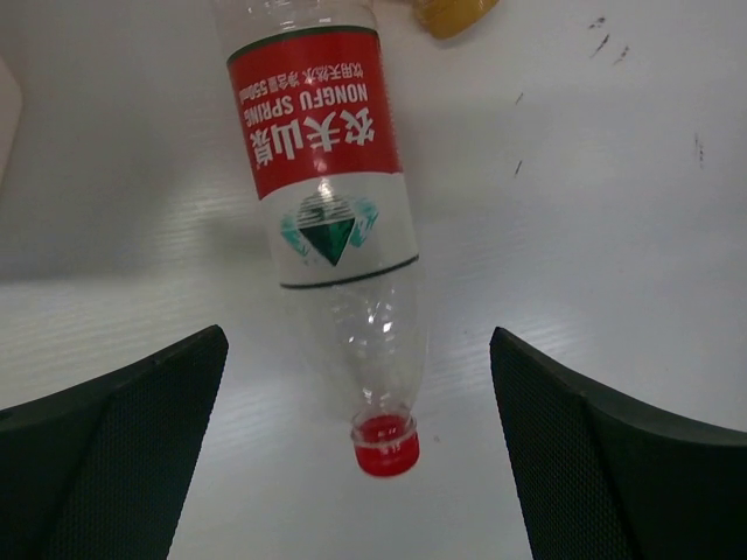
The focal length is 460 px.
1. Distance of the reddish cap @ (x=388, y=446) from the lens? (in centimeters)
21.4 centimeters
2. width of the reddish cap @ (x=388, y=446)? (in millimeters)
31 millimeters
